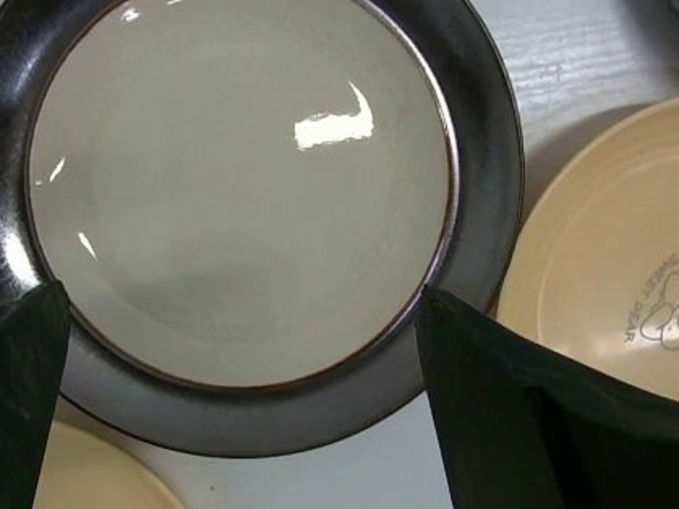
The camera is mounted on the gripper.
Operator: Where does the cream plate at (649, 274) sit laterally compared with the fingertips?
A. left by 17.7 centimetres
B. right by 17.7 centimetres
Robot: B.
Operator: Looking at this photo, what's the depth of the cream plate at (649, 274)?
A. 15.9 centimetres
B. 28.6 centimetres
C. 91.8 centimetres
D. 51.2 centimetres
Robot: B.
